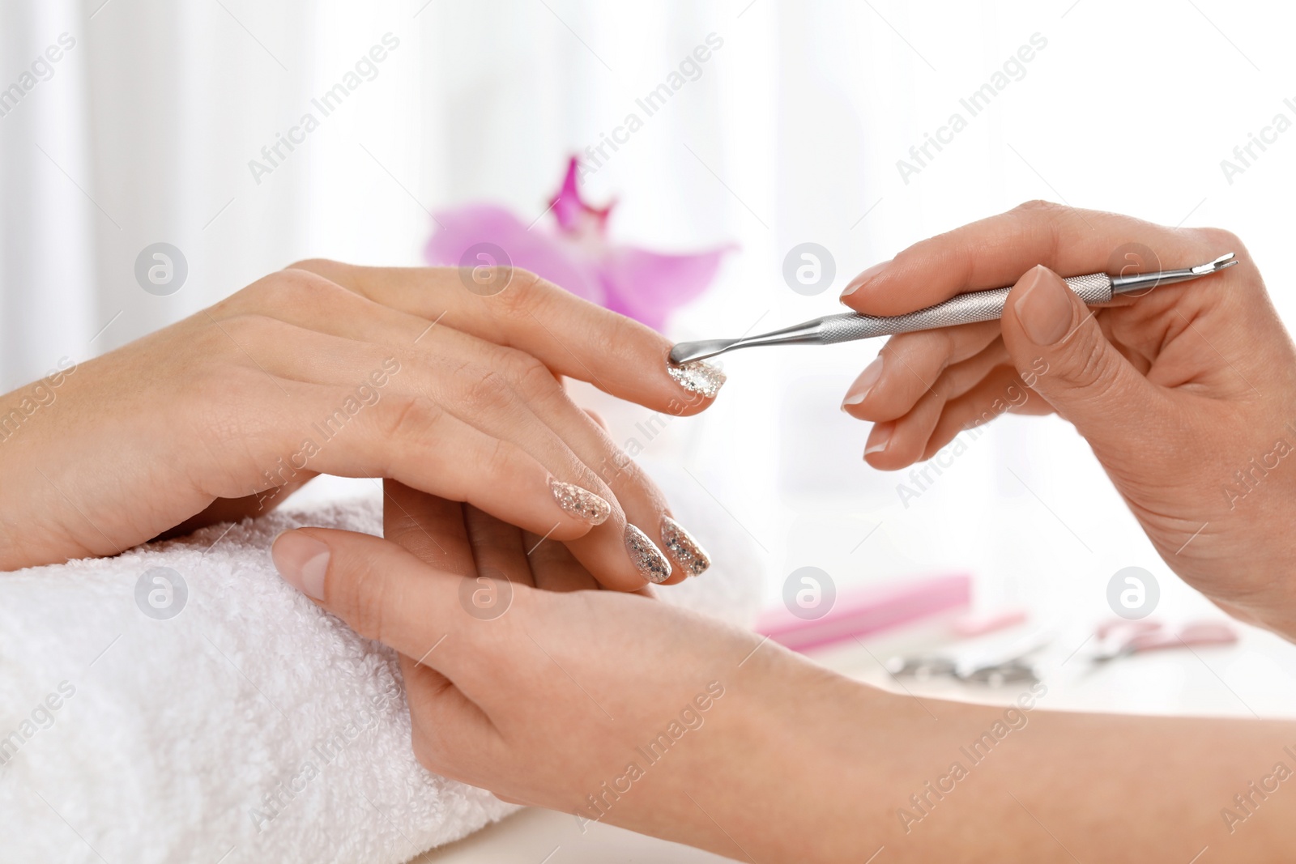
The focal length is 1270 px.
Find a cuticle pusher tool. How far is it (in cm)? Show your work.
Location: (939, 311)
Opposite edges: (671, 354), (1234, 261)
Apparent size = √((1234 - 671)² + (354 - 261)²) = 571 px
Real size ≈ 11.0 cm
Distance = focal length × real size / apparent size = 1270 × 11.0 / 571 = 24.5 cm
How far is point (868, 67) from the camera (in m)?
0.43
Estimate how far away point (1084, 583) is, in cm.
42.9
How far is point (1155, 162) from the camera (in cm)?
40.5
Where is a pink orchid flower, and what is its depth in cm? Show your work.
Location: (580, 254)
Opposite edges: (437, 218), (706, 285)
Apparent size = √((706 - 437)² + (285 - 218)²) = 277 px
Real size ≈ 8.4 cm
Distance = focal length × real size / apparent size = 1270 × 8.4 / 277 = 38.5 cm
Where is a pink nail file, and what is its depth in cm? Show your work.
Location: (870, 611)
Opposite edges: (758, 632), (971, 585)
Apparent size = √((971 - 758)² + (632 - 585)²) = 218 px
Real size ≈ 6.2 cm
Distance = focal length × real size / apparent size = 1270 × 6.2 / 218 = 36.1 cm
